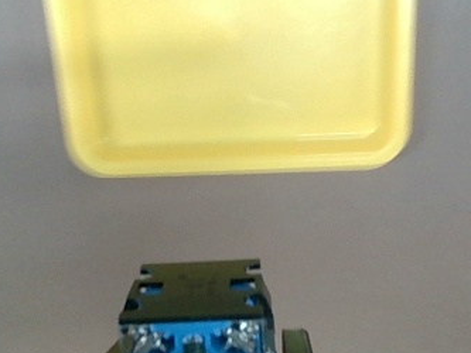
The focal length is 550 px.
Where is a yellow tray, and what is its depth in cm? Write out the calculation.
Location: (231, 17)
Edge pixels: (50, 31), (413, 19)
Span in the image = √((413 - 50)² + (31 - 19)²) = 363 px
Physical span ≈ 33.3 cm
Depth = focal length · physical span / span in the image = 550 · 33.3 / 363 = 50.5 cm
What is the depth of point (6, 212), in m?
0.60
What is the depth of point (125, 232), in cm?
59.8
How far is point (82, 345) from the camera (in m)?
0.65
